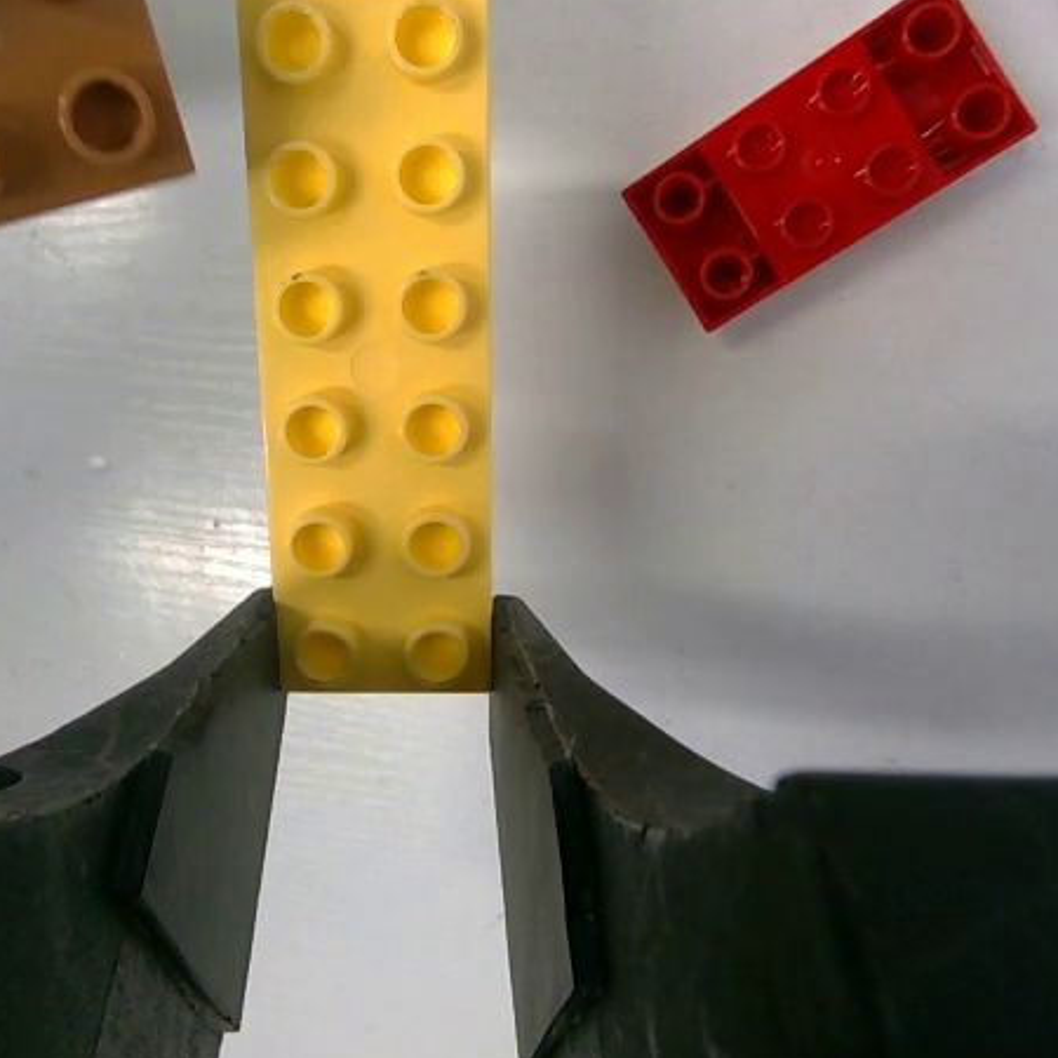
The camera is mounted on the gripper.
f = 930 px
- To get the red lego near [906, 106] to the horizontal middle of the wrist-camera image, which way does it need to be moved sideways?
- left
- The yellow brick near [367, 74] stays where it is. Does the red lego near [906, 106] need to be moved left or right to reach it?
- left
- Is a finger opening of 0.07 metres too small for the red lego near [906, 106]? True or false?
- false
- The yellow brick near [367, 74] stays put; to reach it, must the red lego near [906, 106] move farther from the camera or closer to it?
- closer
